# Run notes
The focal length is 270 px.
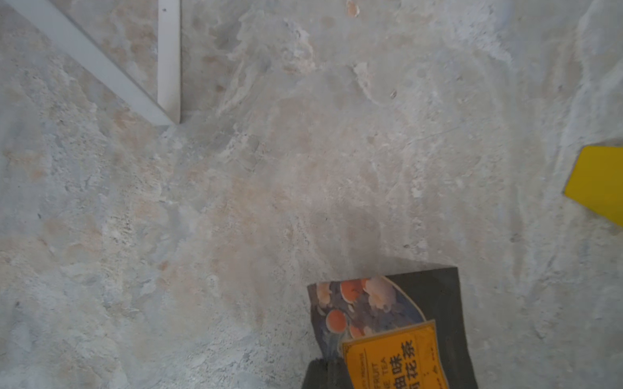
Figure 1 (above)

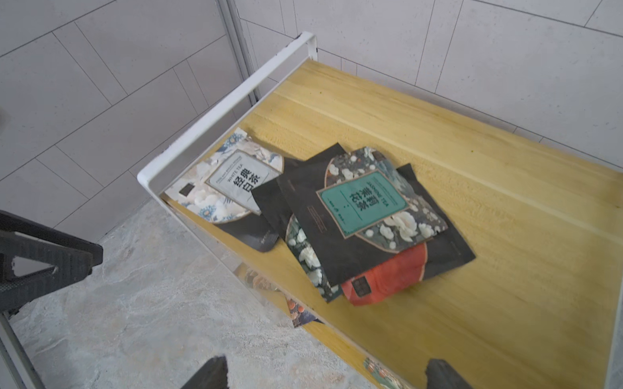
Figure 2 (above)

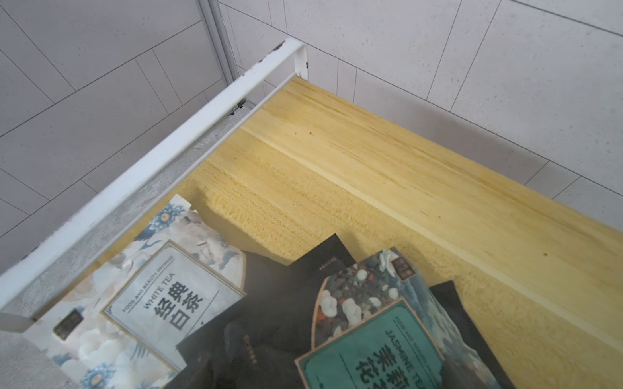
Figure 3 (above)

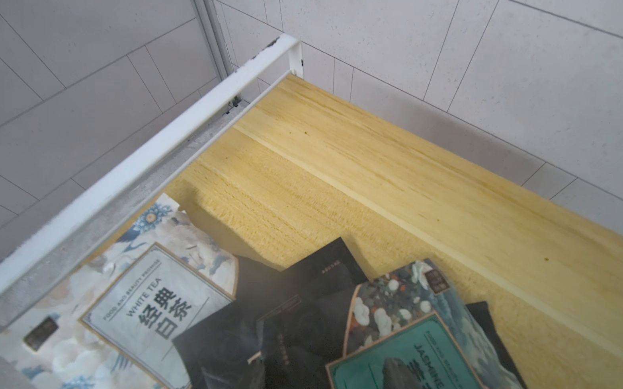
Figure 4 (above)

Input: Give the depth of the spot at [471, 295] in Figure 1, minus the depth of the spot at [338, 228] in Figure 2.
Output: -32 millimetres
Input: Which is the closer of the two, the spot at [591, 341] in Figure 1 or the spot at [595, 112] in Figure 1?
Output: The spot at [591, 341] in Figure 1
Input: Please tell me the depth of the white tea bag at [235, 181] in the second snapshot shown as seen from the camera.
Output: 204 millimetres
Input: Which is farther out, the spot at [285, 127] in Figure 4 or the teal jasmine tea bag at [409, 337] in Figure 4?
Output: The spot at [285, 127] in Figure 4
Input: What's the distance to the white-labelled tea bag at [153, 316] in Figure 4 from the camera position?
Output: 109 millimetres
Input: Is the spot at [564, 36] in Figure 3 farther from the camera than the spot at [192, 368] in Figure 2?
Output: Nope
